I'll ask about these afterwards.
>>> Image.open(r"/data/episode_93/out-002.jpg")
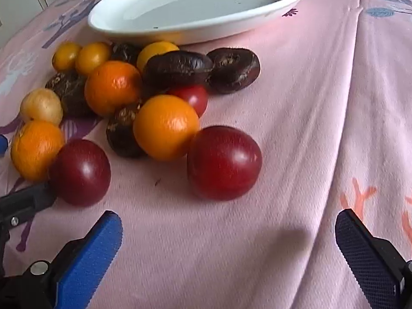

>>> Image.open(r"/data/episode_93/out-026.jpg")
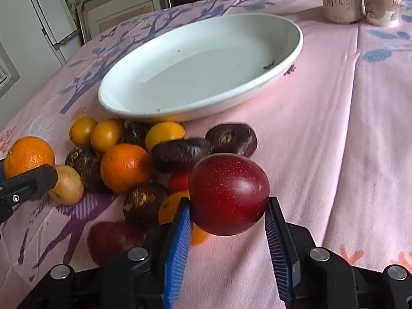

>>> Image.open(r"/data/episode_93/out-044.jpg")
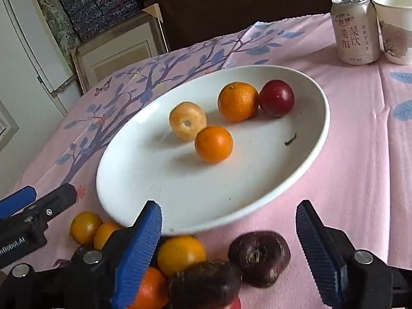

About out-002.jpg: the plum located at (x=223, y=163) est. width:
0.036 m
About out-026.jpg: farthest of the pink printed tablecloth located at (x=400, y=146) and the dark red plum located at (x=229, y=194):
The pink printed tablecloth
